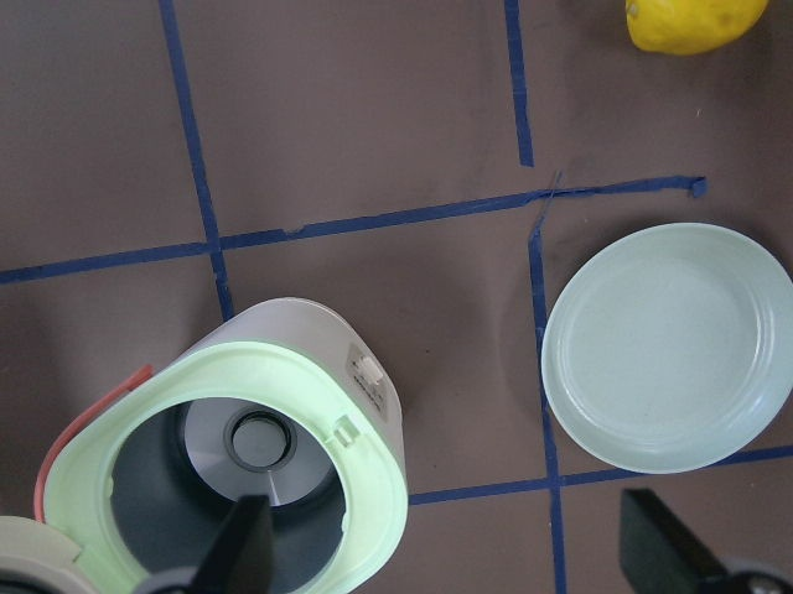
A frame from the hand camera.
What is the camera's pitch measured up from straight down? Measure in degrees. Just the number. 13
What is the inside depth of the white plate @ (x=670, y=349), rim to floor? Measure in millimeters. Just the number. 14
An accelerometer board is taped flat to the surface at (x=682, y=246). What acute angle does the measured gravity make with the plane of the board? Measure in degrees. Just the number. 69
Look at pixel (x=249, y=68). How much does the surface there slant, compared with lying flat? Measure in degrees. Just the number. 0
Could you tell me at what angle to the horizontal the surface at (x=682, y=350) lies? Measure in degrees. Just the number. 1
